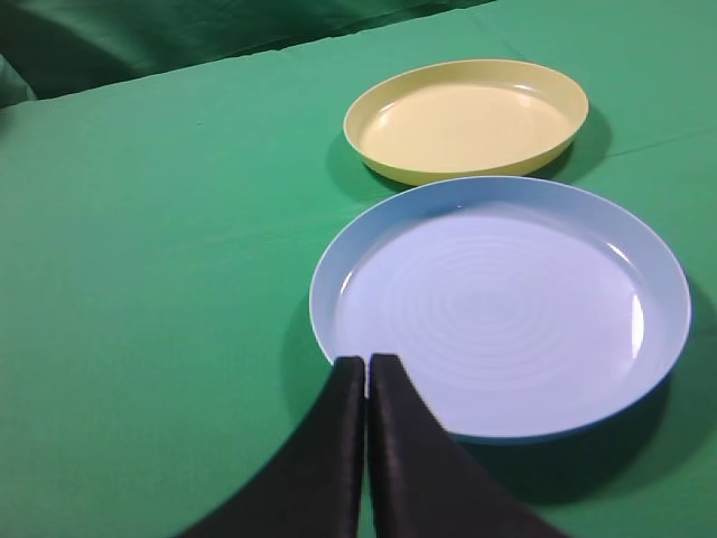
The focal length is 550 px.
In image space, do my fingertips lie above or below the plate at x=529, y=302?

The fingertips appear below the plate at x=529, y=302 in the picture.

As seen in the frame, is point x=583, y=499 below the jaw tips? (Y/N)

Y.

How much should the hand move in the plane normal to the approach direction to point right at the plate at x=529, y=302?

You'd move 94mm right and 67mm down.

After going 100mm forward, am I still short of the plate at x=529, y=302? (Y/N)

Y

